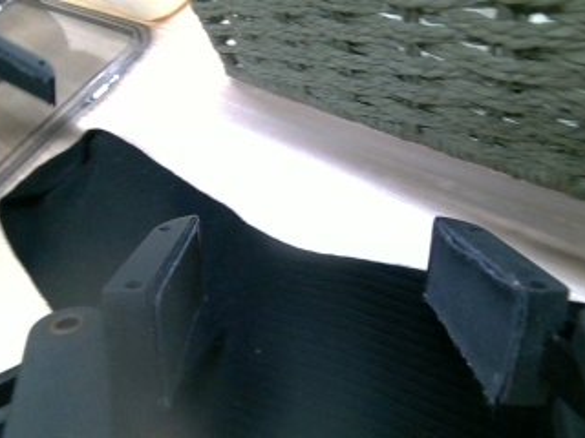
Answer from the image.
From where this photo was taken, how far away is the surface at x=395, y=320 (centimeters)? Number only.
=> 9.9
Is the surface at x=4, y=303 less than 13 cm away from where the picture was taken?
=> No
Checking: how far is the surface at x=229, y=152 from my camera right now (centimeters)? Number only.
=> 18.8
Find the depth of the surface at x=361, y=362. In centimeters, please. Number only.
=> 9.6
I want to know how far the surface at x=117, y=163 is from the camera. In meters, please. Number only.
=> 0.200
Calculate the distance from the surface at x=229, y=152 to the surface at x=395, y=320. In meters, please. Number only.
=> 0.119
